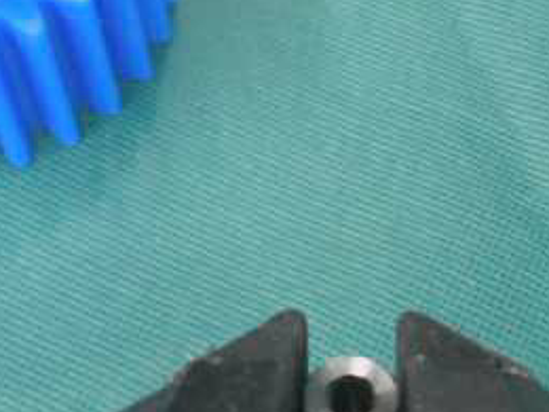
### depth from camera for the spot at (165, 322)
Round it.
22 centimetres

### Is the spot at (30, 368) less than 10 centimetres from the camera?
no

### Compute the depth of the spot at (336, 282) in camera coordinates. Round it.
23 centimetres

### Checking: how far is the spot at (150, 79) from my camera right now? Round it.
25 centimetres

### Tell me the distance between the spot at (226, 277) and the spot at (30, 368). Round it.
4 centimetres

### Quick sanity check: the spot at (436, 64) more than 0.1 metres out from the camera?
yes

